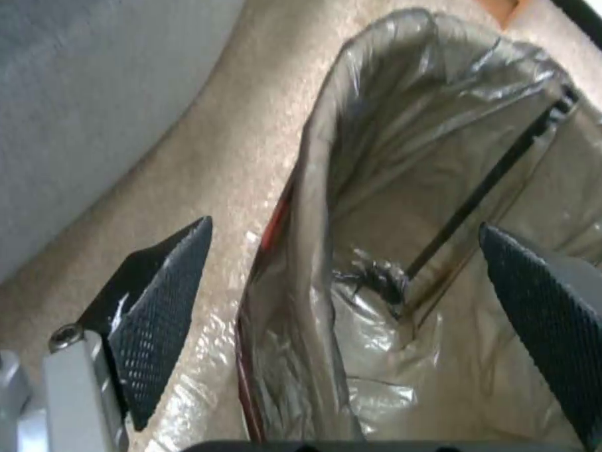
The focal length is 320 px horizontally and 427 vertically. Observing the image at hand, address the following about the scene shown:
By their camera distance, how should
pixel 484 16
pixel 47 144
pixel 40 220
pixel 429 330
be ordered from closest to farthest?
pixel 47 144 → pixel 40 220 → pixel 429 330 → pixel 484 16

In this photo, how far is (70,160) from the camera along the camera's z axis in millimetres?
250

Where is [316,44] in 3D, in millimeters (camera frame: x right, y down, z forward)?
(25, -211, 502)

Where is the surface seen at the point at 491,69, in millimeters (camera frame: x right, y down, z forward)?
(103, -64, 173)

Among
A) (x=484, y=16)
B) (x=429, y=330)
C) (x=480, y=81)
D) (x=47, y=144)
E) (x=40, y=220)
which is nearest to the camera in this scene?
(x=480, y=81)

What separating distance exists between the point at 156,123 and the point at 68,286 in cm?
14.1

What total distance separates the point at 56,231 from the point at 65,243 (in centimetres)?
1.3

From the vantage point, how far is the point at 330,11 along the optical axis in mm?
541

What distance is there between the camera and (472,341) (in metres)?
0.300

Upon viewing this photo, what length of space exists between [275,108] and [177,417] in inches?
11.55

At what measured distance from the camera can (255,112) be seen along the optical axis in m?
0.417

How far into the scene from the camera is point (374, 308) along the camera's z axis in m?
0.354

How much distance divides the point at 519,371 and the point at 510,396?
1.9 cm

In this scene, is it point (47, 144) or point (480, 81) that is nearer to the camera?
point (480, 81)

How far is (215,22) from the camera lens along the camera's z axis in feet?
1.171

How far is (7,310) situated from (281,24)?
0.412 m

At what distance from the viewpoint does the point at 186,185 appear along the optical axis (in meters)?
0.352

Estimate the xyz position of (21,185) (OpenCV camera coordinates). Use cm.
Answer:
(-19.0, -2.1, 22.0)

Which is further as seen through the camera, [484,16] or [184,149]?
[484,16]

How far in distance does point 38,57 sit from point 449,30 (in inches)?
8.86

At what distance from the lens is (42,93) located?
19.7 cm

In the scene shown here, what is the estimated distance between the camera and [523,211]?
234mm

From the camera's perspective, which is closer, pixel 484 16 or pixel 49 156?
pixel 49 156
